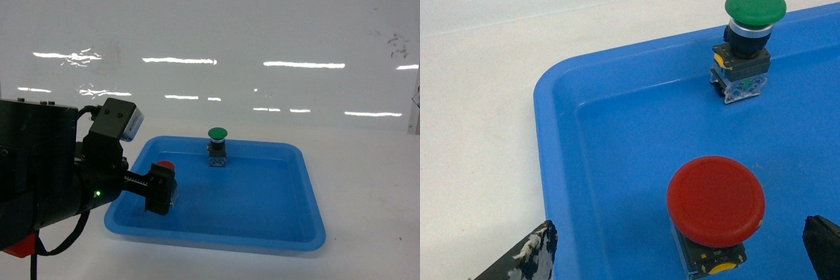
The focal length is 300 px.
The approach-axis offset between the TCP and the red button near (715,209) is 1.5 cm.
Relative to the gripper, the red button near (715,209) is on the right.
